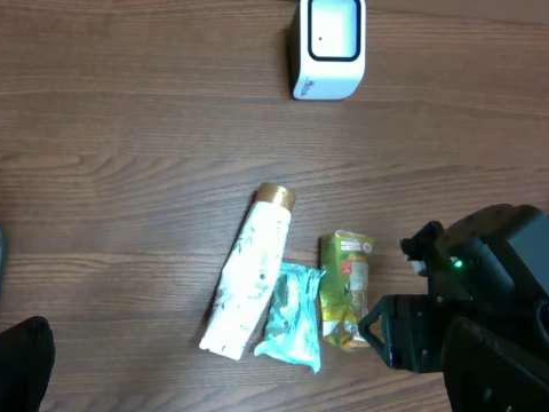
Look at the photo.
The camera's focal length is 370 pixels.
Which way to the packet at pixel (289, 343) from the tool tip, left or right?
Right.
Homework: given the wrist camera view, must the robot's hand move up or down to point directly at the packet at pixel (289, 343)?
Down.
Depth reading at the packet at pixel (289, 343)? In cm, please.
Approx. 42.5 centimeters.
